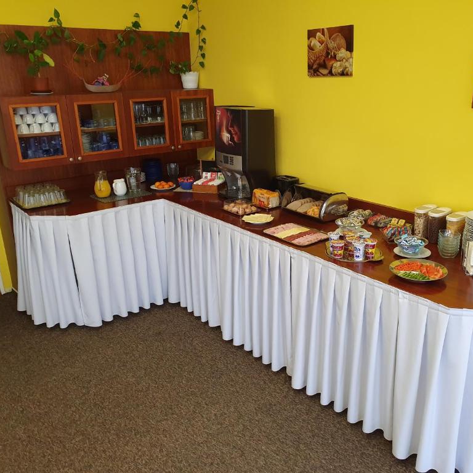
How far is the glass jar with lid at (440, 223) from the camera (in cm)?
229.3
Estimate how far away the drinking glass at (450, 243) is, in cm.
215.4
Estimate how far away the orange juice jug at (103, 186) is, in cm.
318.0
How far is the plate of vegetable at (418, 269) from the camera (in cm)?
196.8
